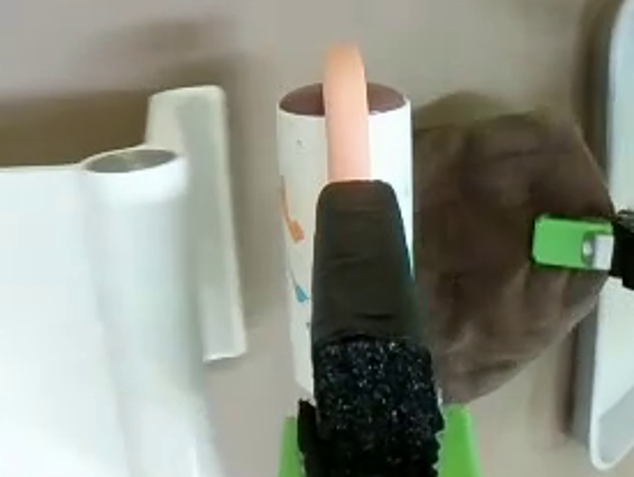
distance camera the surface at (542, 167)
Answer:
15.1in
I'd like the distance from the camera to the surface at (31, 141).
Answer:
10.3in
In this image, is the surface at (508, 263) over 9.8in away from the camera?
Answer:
Yes
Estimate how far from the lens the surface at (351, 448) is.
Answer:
5.1in
